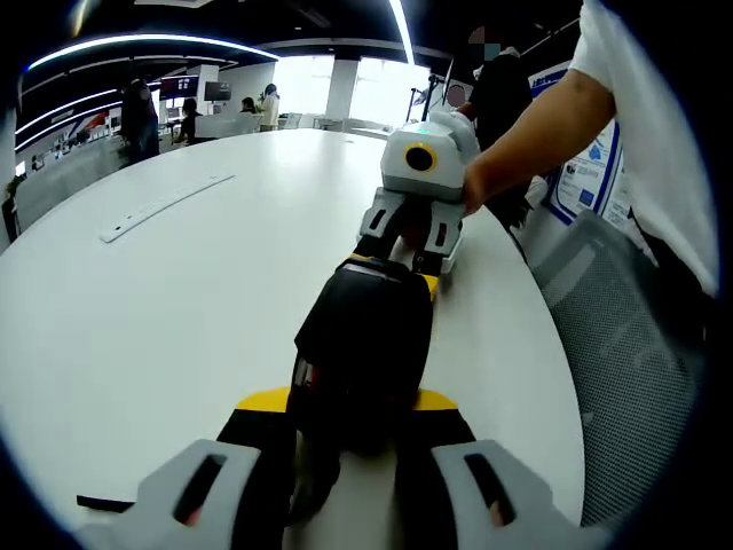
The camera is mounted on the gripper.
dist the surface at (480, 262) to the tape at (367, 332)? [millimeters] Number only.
285

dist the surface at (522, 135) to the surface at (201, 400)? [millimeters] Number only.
406

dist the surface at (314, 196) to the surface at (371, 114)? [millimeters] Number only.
5687

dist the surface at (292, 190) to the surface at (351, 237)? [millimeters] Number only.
177

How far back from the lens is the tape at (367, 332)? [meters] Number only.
0.071

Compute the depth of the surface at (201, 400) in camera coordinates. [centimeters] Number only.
10.7

